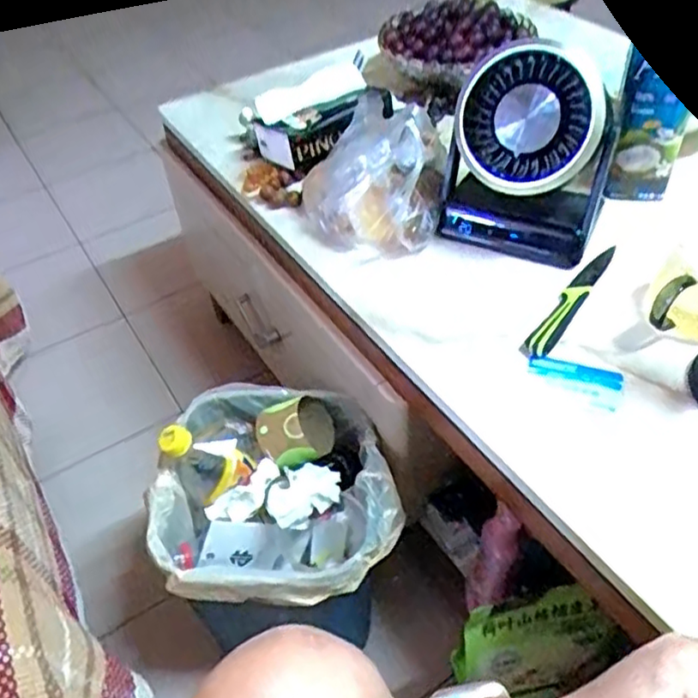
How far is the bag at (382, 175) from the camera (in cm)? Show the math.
Edge pixels: (370, 92), (370, 258)
True span parallel to the image plane ≈ 17.8 cm
Apparent span = 258 - 92 = 166 px
Focal length ≈ 670 px
Distance = focal length * true span / apparent span = 670 * 17.8 / 166 = 71.8 cm
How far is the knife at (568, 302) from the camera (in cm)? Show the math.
Edge pixels: (615, 246), (530, 357)
True span parallel to the image plane ≈ 14.2 cm
Apparent span = sqrt((615 - 530)^2 + (357 - 246)^2) = 140 px
Distance = focal length * true span / apparent span = 670 * 14.2 / 140 = 68.0 cm
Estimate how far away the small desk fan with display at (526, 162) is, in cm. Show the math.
Edge pixels: (554, 42), (507, 255)
True span parallel to the image plane ≈ 22.6 cm
Apparent span = sqrt((554 - 507)^2 + (255 - 42)^2) = 218 px
Distance = focal length * true span / apparent span = 670 * 22.6 / 218 = 69.5 cm
